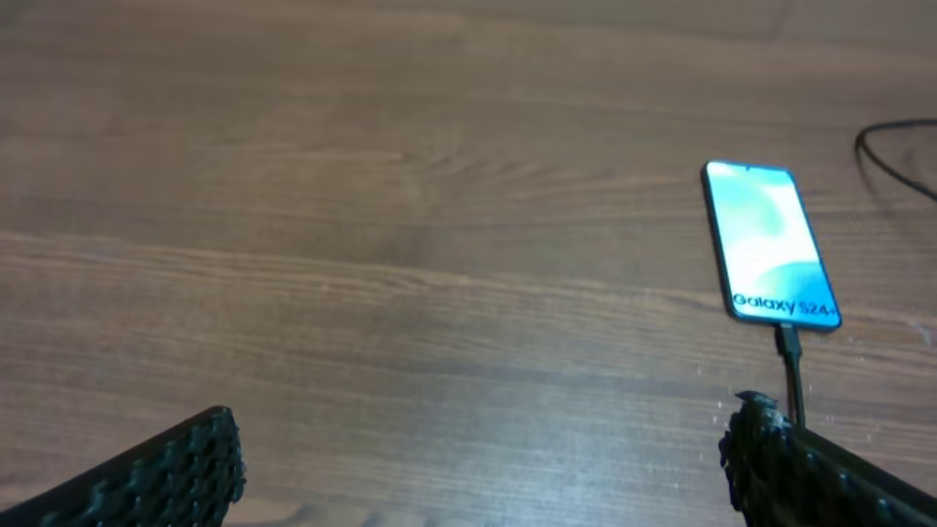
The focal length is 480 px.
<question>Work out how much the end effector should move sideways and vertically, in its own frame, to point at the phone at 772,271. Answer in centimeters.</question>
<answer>It's 22.4 centimeters right and 8.7 centimeters down.</answer>
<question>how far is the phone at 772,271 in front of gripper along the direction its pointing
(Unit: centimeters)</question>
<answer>24.2 centimeters forward.</answer>
